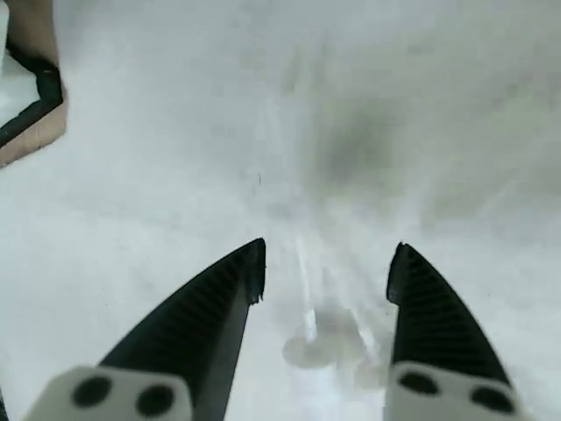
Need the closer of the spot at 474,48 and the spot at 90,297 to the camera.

the spot at 474,48

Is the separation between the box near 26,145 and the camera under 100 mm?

no

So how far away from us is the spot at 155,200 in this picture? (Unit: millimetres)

173 mm

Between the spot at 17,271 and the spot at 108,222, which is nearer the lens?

the spot at 108,222

